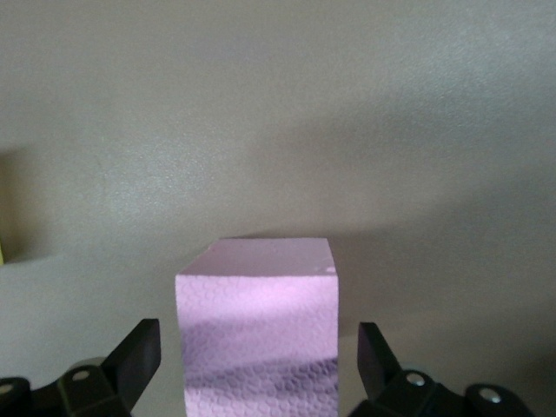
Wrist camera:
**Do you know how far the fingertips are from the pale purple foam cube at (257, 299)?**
2.0 in away.

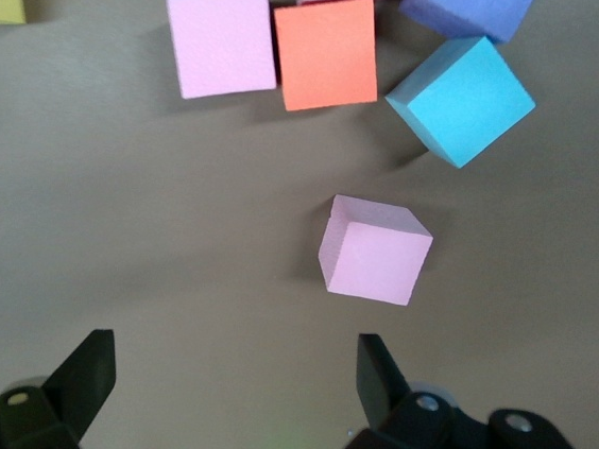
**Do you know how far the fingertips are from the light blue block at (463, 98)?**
8.4 in away.

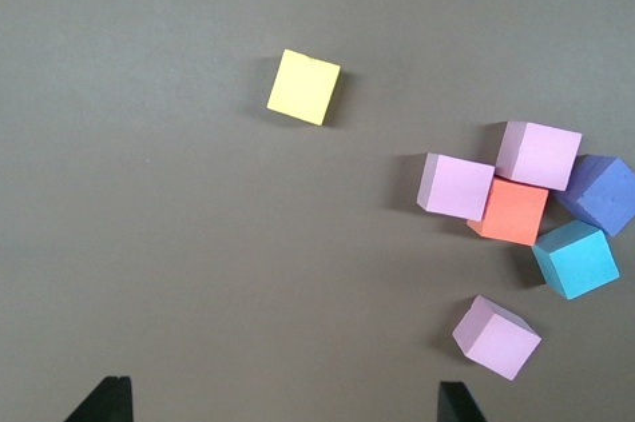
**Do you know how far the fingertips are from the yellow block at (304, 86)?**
16.3 in away.

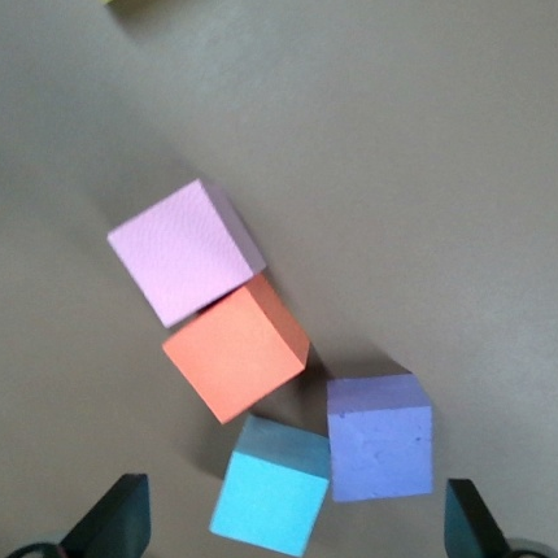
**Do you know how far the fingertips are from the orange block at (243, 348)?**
5.5 in away.

